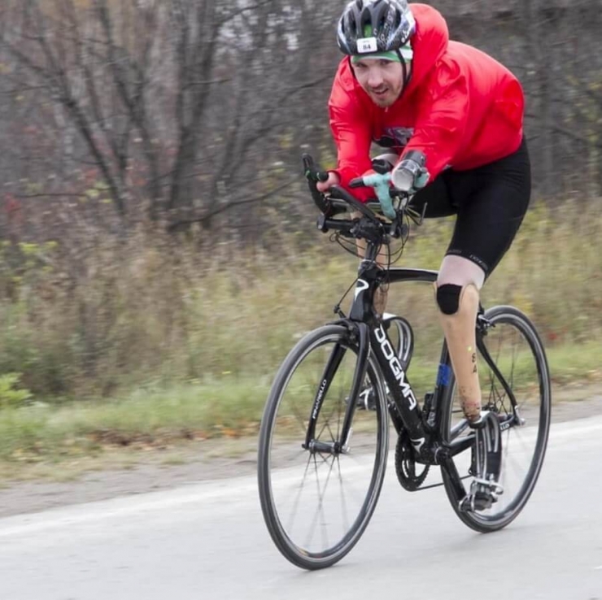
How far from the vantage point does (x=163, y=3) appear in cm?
2323

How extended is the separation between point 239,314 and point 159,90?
5.94 meters

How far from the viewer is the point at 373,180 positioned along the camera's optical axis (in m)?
8.32

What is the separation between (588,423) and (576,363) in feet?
10.6

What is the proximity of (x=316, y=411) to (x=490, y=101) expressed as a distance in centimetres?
141

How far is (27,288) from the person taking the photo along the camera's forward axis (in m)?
18.4

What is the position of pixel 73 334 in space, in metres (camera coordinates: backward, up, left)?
(-17.25, -0.25, 1.62)

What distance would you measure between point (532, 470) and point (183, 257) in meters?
9.49

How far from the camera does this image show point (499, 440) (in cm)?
1012

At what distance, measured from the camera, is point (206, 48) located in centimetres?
2339

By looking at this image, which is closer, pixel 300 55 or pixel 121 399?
pixel 121 399

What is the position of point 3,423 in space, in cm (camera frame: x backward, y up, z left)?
(-1357, -69, 167)

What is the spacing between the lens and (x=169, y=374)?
17.0 m

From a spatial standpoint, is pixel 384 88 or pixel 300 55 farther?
pixel 300 55

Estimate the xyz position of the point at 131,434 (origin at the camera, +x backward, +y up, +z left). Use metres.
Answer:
(-13.72, -0.76, 0.96)

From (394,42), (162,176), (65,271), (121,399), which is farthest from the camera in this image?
(162,176)

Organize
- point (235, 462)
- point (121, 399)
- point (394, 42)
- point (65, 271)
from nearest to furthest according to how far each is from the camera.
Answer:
1. point (394, 42)
2. point (235, 462)
3. point (121, 399)
4. point (65, 271)

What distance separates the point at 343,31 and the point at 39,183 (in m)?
14.6

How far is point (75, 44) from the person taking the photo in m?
22.8

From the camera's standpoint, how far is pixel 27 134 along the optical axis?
912 inches

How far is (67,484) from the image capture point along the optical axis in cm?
1172

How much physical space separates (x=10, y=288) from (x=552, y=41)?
35.4ft

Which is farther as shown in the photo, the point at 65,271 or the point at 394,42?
the point at 65,271
